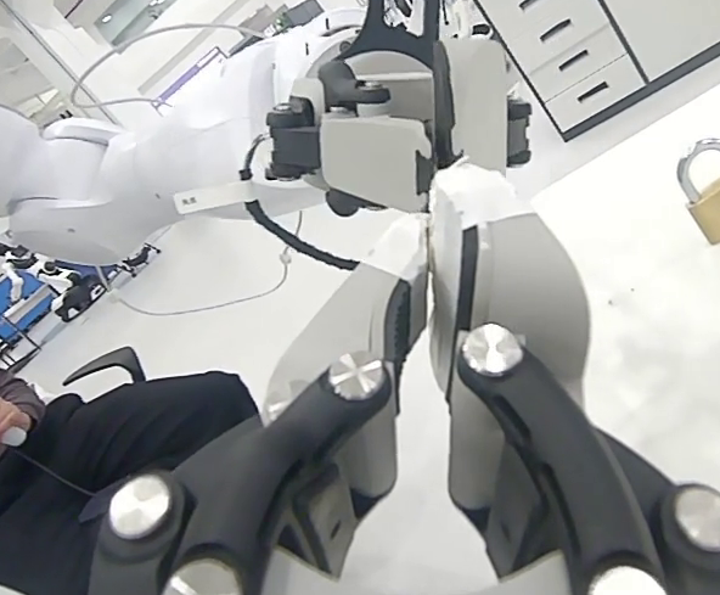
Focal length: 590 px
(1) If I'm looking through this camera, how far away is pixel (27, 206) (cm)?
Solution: Around 47.1 cm.
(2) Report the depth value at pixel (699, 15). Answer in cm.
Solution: Around 183.8 cm.
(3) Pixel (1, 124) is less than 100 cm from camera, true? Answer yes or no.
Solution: Yes.
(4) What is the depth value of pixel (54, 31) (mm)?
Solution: Around 5303 mm.
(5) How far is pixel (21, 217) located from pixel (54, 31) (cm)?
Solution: Around 604.4 cm.
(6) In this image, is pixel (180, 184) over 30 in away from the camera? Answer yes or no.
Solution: No.
